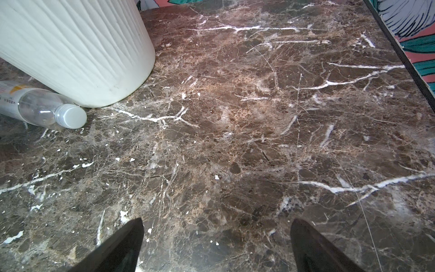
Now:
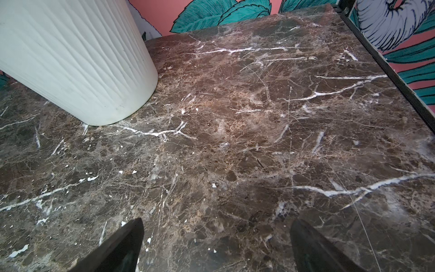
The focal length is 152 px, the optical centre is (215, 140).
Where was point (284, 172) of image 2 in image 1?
[290, 166]
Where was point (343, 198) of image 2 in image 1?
[349, 195]
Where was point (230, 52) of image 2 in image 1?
[235, 30]
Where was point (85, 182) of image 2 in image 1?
[80, 168]
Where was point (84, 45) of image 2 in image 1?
[69, 13]
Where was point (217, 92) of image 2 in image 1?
[221, 75]
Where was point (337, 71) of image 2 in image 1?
[352, 59]
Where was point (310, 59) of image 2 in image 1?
[323, 43]
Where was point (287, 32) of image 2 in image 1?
[300, 10]
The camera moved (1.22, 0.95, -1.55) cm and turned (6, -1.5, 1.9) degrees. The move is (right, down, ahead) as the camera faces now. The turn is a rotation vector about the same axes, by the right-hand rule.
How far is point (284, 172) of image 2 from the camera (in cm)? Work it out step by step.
Same point in image 1: (290, 166)
Lens distortion: small
Without the rotation = (290, 166) rotated by (-6, 1.5, -1.9) degrees = (298, 181)
Disparity in x = 298 - 284 = 14 px
Pixels from centre = 298 - 215 = 83 px
Depth = (focal length * move right - pixels from centre * move ahead) / disparity = (152 * 1.22 - 83 * (-1.55)) / 14 = (185.44 - (-128.65)) / 14 = 314.09 / 14 = 22.4 cm
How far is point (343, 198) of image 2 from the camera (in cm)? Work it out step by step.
Same point in image 1: (349, 195)
Lens distortion: small
Without the rotation = (349, 195) rotated by (-6, 1.5, -1.9) degrees = (365, 210)
Disparity in x = 365 - 343 = 22 px
Pixels from centre = 365 - 215 = 150 px
Depth = (focal length * move right - pixels from centre * move ahead) / disparity = (152 * 1.22 - 150 * (-1.55)) / 22 = (185.44 - (-232.5)) / 22 = 417.94 / 22 = 19.0 cm
